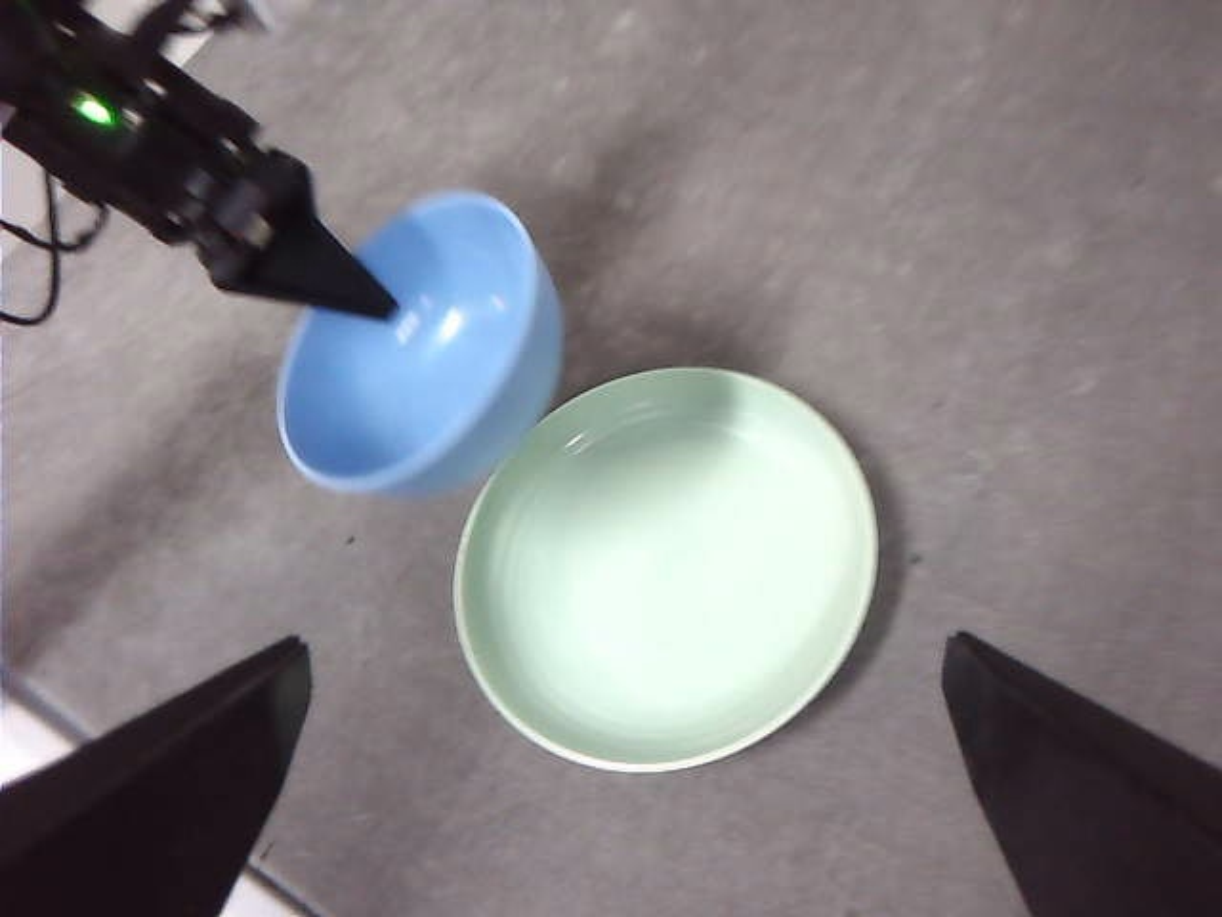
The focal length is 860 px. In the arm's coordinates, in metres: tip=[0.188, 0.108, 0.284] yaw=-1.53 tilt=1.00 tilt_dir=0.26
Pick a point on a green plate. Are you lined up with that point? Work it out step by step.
Green plate: at (667, 568)
Going straight down, the gripper lands at: (845, 903)
Error right in the image ≈ -0.063 m
Error up in the image ≈ 0.144 m
Image right, in the arm's axes = (cos(yaw), sin(yaw)) = (cos(-1.53), sin(-1.53)) = (0.041, -0.999)
Image up, in the arm's axes = (-sin(yaw), cos(yaw)) = (0.999, 0.041)
Move = error right × image right + error up × image up = -0.063 × (0.041, -0.999) + 0.144 × (0.999, 0.041) = (0.141, 0.069) m
Goal = tip + move = (0.188, 0.108) + (0.141, 0.069) = (0.329, 0.177) m
Length of the move = √(0.141² + 0.069²) = 0.157 m
Lined up (within 0.02 m)? 0.157 ≥ 0.02, so no
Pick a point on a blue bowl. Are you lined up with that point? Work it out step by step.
Blue bowl: at (421, 344)
Going straight down, the gripper lands at: (845, 903)
Error right in the image ≈ -0.160 m
Error up in the image ≈ 0.236 m
Image right, in the arm's axes = (cos(yaw), sin(yaw)) = (cos(-1.53), sin(-1.53)) = (0.041, -0.999)
Image up, in the arm's axes = (-sin(yaw), cos(yaw)) = (0.999, 0.041)
Move = error right × image right + error up × image up = -0.160 × (0.041, -0.999) + 0.236 × (0.999, 0.041) = (0.229, 0.170) m
Goal = tip + move = (0.188, 0.108) + (0.229, 0.170) = (0.417, 0.278) m
Length of the move = √(0.229² + 0.170²) = 0.285 m
Lined up (within 0.02 m)? 0.285 ≥ 0.02, so no
